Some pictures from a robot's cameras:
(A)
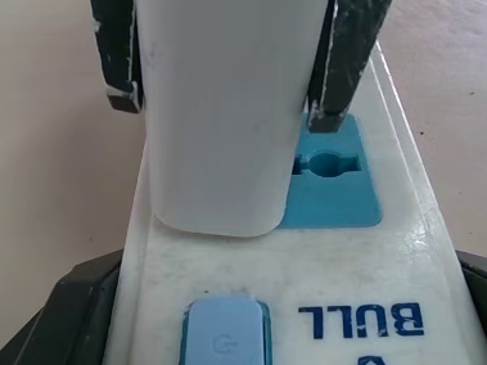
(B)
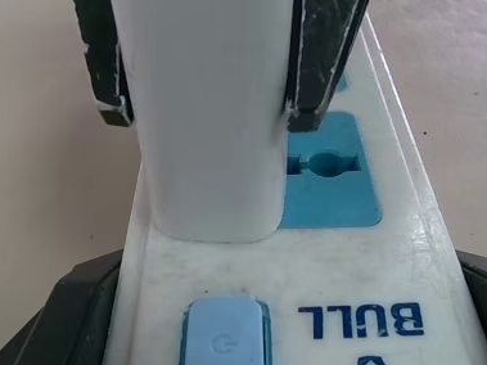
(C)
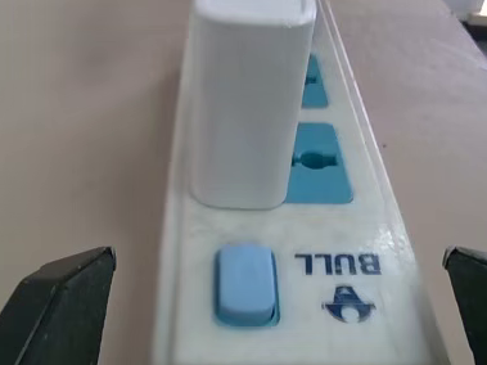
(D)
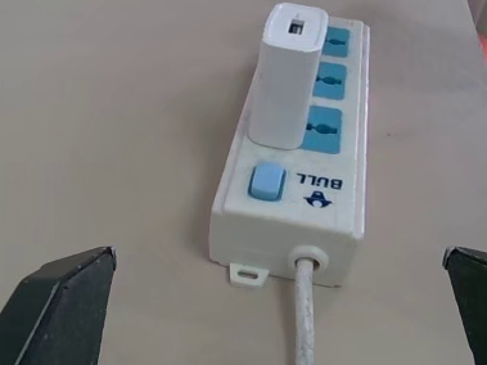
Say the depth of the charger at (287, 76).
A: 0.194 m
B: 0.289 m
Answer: A
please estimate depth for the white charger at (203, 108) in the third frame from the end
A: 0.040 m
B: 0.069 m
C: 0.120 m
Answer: B
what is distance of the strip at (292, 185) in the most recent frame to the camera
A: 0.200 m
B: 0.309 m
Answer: A
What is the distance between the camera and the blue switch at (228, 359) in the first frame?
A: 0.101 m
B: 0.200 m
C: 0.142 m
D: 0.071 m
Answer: D
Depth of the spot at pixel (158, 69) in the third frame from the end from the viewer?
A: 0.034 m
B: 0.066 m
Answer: B
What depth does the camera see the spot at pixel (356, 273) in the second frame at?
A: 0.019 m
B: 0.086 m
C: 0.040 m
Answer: B
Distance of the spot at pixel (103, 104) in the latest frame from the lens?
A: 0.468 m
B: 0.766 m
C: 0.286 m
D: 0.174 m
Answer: C
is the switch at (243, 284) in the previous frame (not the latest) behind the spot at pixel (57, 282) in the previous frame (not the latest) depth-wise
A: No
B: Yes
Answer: B
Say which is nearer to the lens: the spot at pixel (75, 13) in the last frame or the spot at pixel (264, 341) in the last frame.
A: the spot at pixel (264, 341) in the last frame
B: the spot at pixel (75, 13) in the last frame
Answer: A
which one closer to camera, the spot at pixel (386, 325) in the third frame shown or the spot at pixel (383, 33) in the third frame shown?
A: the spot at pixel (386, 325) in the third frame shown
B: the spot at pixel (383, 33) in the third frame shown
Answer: A
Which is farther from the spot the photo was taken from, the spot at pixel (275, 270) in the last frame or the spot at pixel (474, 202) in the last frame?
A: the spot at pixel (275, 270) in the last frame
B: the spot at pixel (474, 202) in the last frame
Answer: B
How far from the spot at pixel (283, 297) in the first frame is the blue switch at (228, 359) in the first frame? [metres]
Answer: 0.016 m.
